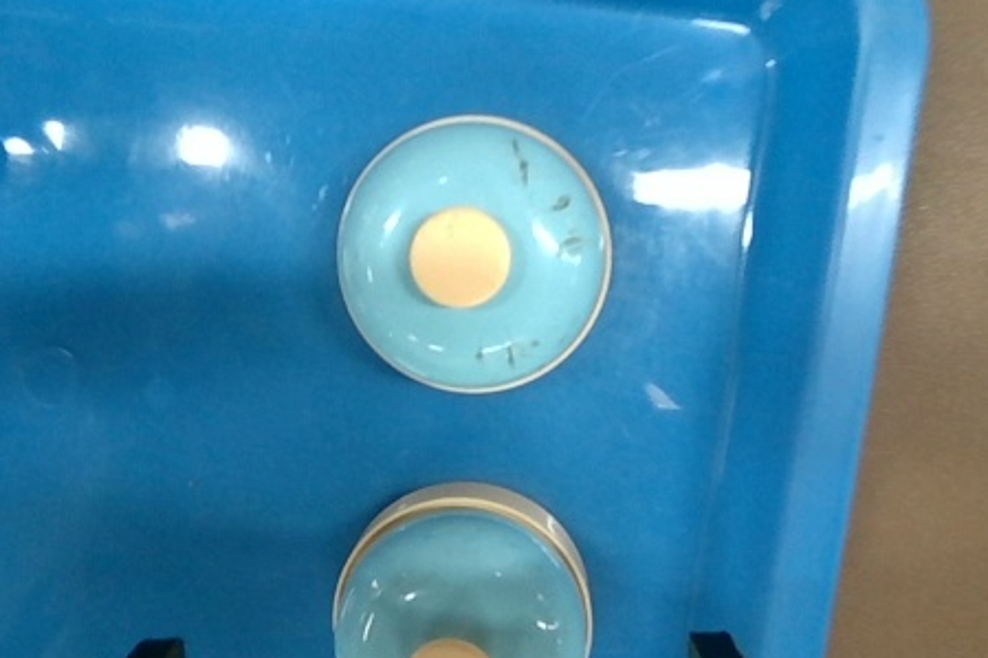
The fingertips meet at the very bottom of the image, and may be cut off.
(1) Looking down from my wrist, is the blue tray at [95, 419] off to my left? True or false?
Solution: true
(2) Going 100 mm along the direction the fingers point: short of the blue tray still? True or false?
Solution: false
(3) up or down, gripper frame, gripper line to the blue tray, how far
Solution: up 32 mm
